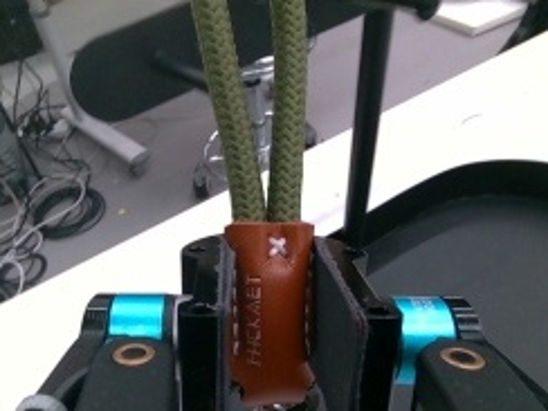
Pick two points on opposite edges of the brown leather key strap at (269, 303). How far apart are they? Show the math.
Physical size ≈ 3.4 cm
Edges: (269, 223), (269, 403)
Apparent size = 403 − 223 = 180 px
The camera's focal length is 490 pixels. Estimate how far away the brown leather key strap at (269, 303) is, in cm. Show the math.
Distance = focal length × physical size ÷ apparent size = 490 × 3.4 ÷ 180 = 9.3 cm
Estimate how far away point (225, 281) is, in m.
0.08
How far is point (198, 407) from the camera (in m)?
0.08
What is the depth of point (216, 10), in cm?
9.0
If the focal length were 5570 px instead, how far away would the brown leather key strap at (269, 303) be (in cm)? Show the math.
Distance = focal length × physical size ÷ apparent size = 5570 × 3.4 ÷ 180 = 105.2 cm
